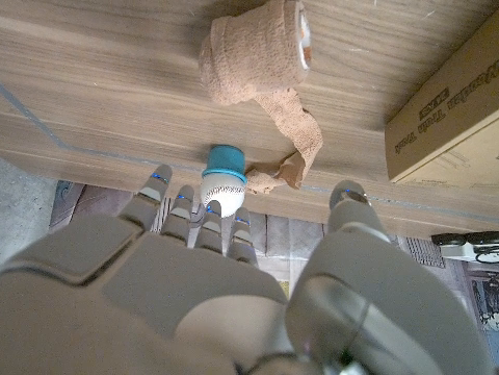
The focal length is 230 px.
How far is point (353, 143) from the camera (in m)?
0.32
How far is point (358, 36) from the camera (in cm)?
18.3
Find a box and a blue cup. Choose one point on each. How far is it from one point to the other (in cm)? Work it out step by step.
Box: pixel (468, 134), depth ≈ 17.4 cm
Blue cup: pixel (226, 161), depth ≈ 35.3 cm
Offset in the image plane ≈ 18.1 cm
Depth offset = 35.3 − 17.4 = 17.9 cm
Total distance = √(offset in the image plane² + depth offset²) = √(18.1² + 17.9²) = 25.5 cm
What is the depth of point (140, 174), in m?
0.55
